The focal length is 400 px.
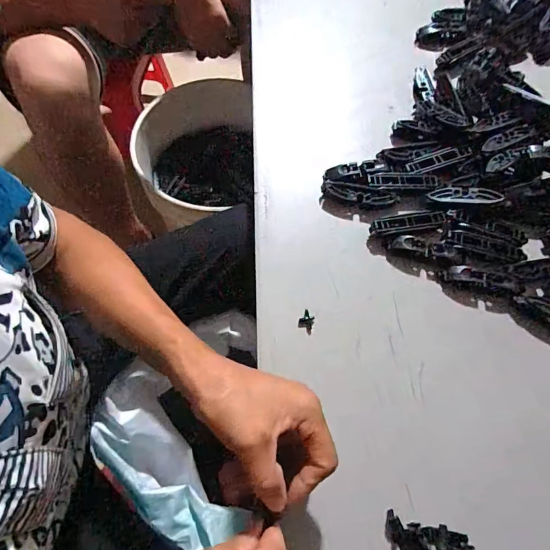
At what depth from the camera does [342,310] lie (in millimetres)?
400

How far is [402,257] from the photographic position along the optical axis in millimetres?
405

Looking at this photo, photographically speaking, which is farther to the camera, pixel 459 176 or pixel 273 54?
pixel 273 54

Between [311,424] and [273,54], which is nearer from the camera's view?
[311,424]

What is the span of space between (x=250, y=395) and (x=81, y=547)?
0.913ft

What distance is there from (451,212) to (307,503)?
30.6 centimetres

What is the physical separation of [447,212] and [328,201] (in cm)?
12.3

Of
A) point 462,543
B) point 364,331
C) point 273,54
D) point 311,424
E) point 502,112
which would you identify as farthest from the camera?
point 273,54

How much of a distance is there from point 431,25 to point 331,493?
0.578 metres

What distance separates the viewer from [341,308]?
0.401 meters

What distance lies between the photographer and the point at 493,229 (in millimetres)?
410

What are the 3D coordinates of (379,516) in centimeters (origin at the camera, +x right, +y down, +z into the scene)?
(8.2, 18.8, 32.2)

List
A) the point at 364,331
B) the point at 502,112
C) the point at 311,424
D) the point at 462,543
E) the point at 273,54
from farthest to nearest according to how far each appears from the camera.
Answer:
the point at 273,54, the point at 502,112, the point at 364,331, the point at 462,543, the point at 311,424

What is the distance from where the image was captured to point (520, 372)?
377mm

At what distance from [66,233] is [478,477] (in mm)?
400

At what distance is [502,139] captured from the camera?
435mm

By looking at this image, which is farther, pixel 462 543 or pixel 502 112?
pixel 502 112

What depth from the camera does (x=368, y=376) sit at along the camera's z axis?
0.379 m

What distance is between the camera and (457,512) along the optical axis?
32.6 centimetres

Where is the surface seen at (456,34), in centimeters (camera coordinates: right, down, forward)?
(24.6, -32.6, 52.9)

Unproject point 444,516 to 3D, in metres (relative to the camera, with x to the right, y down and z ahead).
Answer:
(0.134, 0.189, 0.324)

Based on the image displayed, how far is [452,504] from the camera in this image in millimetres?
329

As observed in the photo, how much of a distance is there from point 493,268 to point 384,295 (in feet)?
0.357
